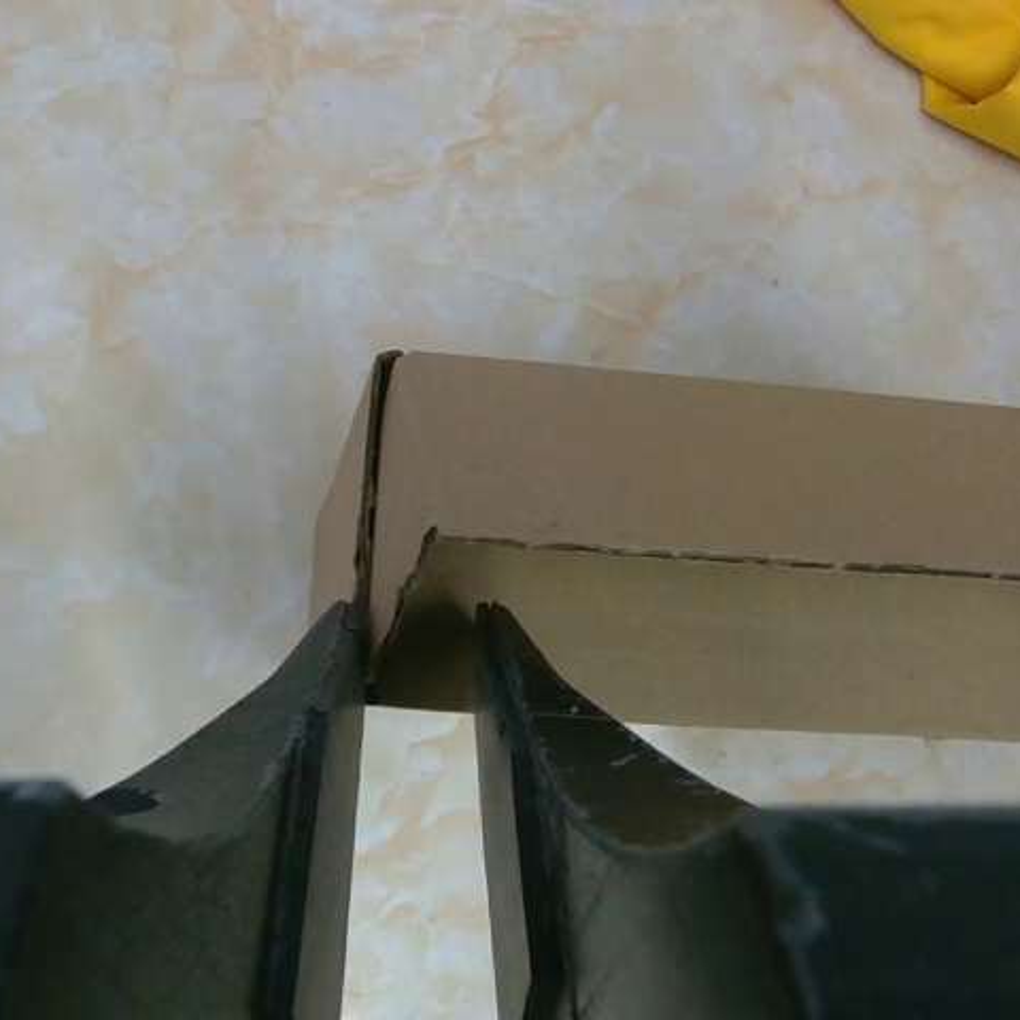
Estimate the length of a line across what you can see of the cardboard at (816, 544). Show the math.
True size: about 6.4 cm
Endpoints: (804, 730), (827, 391)
Apparent size = sqrt((827 - 804)^2 + (730 - 391)^2) = 340 px
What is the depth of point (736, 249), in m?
0.38
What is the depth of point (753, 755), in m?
0.35
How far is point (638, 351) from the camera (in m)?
0.37
